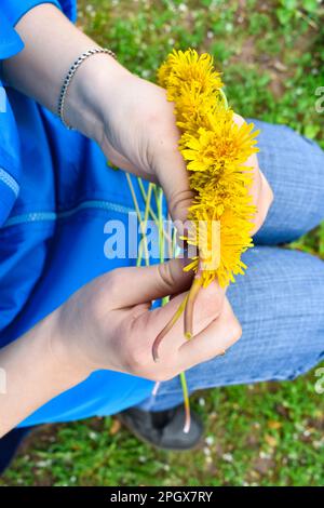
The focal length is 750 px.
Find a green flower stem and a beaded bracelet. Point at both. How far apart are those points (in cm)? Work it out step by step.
Green flower stem: pixel (161, 259), depth ≈ 62.3 cm
Beaded bracelet: pixel (72, 75), depth ≈ 55.8 cm
Offset in the image plane ≈ 15.3 cm
Depth offset = 62.3 - 55.8 = 6.5 cm
Total distance = √(offset in the image plane² + depth offset²) = √(15.3² + 6.5²) = 16.6 cm
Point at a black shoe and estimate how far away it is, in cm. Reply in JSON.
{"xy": [163, 428], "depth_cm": 87.9}
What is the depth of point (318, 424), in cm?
93.2
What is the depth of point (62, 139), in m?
0.64
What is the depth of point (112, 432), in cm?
91.1
